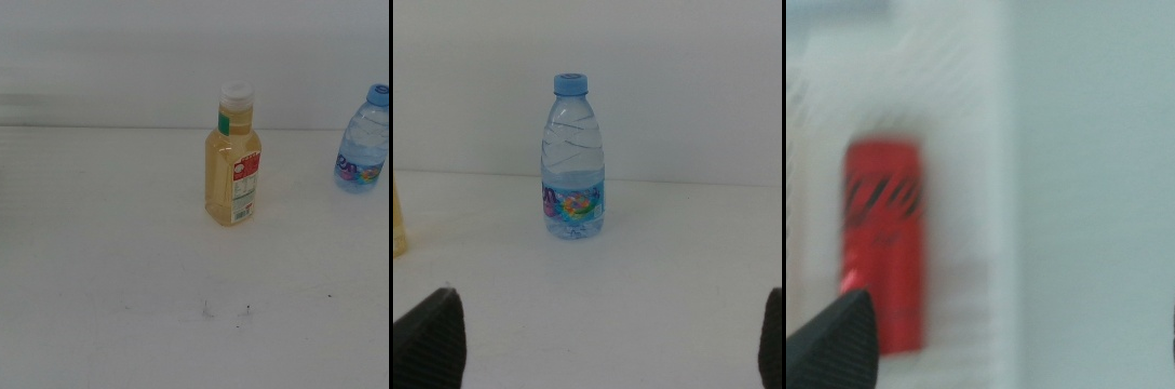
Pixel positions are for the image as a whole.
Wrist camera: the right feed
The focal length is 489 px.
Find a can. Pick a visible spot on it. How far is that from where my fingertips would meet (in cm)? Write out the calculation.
Where the fingertips would meet: pixel (1025, 322), depth ≈ 11.9 cm
Can: pixel (886, 254), depth ≈ 28.6 cm
Ahead = object depth − fingertip depth = 28.6 − 11.9 = 16.7 cm
Right of the fingertips ≈ -7.6 cm
Down from the fingertips ≈ 0.4 cm
Distance = √(ahead² + right² + down²) = √(16.7² + (-7.6)² + 0.4²) = 18.4 cm
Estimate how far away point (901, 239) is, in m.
0.291
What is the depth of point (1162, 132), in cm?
38.1
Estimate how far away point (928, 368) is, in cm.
34.4
